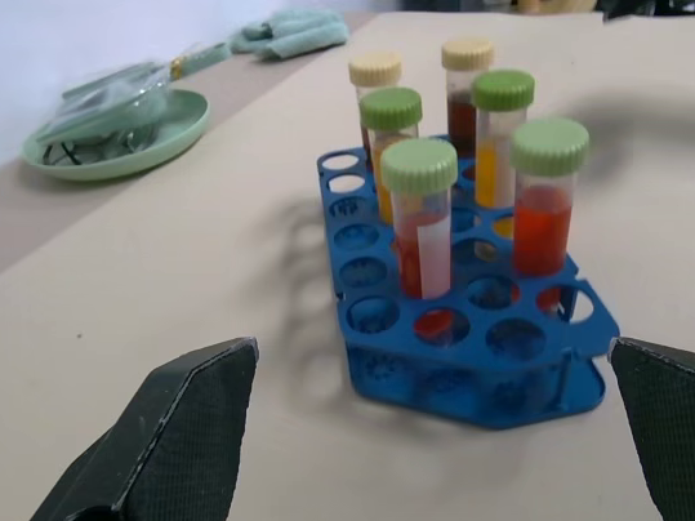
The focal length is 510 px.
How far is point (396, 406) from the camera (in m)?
0.260
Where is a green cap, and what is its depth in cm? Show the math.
Position in the image: (415, 167)
Endpoints: (381, 166), (457, 166)
Span in pixels = 457 − 381 = 76 px
True span ≈ 3.3 cm
Distance from the camera = focal length × true span / span in pixels = 510 × 3.3 / 76 = 22.1 cm
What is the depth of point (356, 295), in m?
0.262
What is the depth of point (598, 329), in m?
0.231
